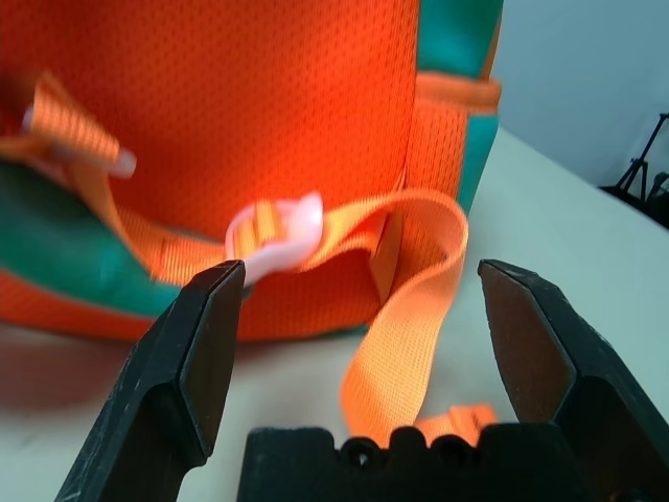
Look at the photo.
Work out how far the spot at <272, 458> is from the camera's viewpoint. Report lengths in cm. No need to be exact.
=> 6 cm
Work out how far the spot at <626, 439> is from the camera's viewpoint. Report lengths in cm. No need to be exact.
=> 7 cm
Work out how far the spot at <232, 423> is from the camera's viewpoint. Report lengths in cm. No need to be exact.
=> 15 cm
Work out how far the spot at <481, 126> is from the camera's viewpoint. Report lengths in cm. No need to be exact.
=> 14 cm
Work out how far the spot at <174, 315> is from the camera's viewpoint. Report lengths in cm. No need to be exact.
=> 9 cm
